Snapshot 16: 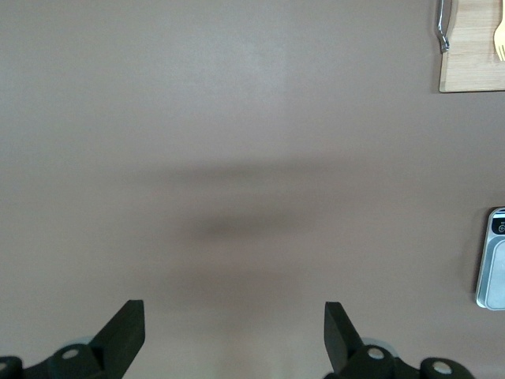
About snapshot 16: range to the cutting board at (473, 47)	0.476 m
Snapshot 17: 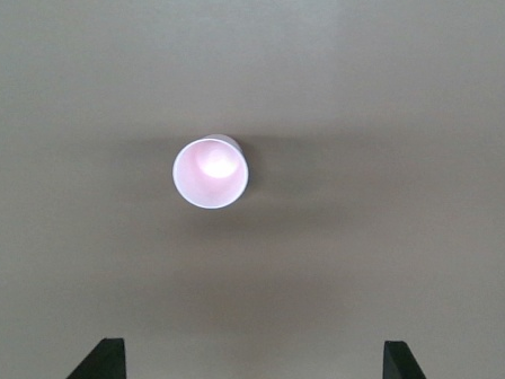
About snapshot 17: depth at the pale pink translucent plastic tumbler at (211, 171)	0.541 m
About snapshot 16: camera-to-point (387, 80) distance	0.485 m
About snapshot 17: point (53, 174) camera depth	0.549 m
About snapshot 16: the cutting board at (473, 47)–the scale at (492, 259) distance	0.366 m
